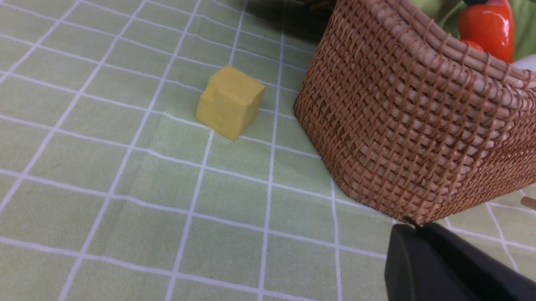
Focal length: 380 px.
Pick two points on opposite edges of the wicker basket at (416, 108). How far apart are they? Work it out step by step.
Actual size ~ 12.2 cm
Edges: (382, 212), (459, 41)
Apparent size = sqrt((459 - 382)**2 + (212 - 41)**2) = 188 px
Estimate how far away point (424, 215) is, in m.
0.26
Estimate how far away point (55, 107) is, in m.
0.24
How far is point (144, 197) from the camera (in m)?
0.22
